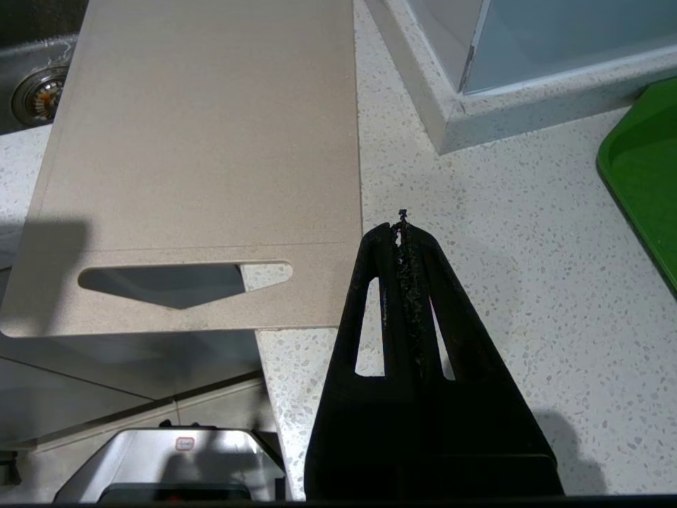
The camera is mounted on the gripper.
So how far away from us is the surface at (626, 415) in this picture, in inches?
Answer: 10.3 in
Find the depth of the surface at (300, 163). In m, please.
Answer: 0.357 m
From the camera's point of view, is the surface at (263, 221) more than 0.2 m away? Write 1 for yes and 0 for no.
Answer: 1
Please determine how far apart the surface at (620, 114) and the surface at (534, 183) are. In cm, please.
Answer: 10.1 cm
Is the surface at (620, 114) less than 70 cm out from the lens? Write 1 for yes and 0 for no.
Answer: 1
